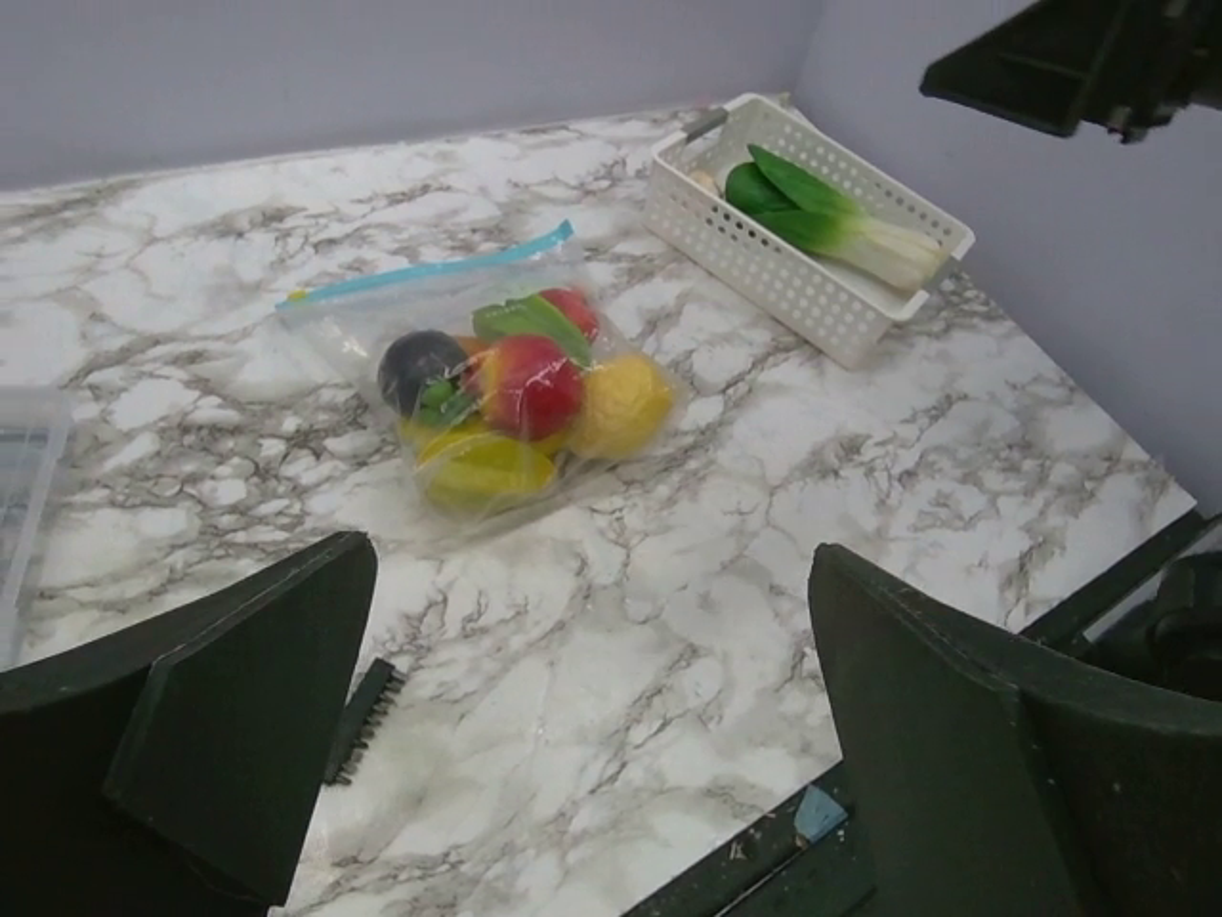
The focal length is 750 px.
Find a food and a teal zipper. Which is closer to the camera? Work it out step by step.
Food: pixel (631, 396), depth ~ 53.4 cm
Teal zipper: pixel (503, 258), depth ~ 67.4 cm
Depths: 53.4 < 67.4
Answer: food
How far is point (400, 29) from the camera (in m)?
0.69
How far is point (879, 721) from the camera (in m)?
0.11
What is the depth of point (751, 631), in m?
0.55
